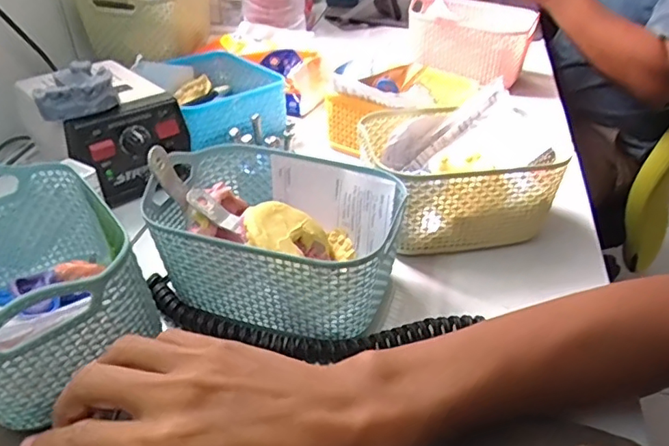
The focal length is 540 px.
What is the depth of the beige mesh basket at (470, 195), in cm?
47.8
